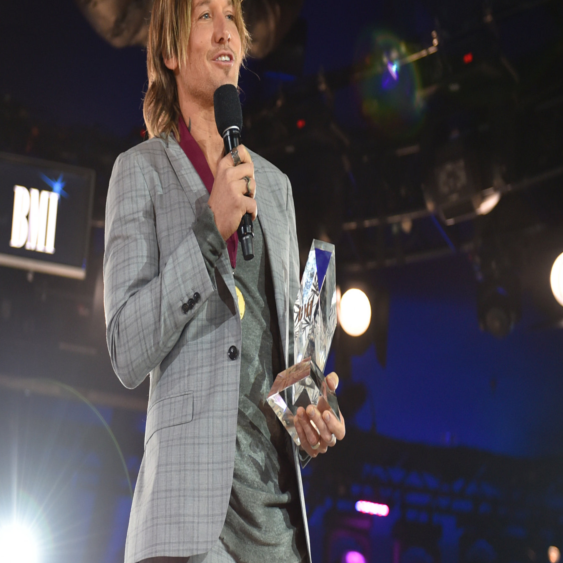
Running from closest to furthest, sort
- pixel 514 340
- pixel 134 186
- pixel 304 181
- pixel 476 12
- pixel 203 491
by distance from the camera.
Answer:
1. pixel 203 491
2. pixel 134 186
3. pixel 476 12
4. pixel 304 181
5. pixel 514 340

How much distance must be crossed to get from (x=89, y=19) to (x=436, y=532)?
6.30 m

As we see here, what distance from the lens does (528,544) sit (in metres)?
9.22

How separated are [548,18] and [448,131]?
111 cm

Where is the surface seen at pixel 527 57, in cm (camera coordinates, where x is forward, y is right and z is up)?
(585, 161, 147)

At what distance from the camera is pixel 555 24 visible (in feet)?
20.4

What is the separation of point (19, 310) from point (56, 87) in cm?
195

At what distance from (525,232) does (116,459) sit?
4.32 metres

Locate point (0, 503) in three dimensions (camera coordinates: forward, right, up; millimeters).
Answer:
(7748, -2659, -2098)

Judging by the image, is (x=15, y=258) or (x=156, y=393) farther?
(x=15, y=258)

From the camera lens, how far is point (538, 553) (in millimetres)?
9186

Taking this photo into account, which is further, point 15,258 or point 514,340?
point 514,340

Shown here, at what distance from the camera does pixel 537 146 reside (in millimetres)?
5842

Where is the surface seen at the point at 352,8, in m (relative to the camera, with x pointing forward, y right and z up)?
(7.31, 0.58, 2.26)

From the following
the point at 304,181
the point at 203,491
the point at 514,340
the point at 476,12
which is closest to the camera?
the point at 203,491

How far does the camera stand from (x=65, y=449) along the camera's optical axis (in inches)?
314

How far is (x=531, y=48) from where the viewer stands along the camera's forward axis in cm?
624

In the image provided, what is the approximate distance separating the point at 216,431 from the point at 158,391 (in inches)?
5.8

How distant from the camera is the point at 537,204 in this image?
6.88m

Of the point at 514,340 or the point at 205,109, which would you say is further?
the point at 514,340

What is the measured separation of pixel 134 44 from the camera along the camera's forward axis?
5.75m

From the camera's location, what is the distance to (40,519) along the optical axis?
785 centimetres

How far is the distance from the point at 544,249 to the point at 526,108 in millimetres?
966
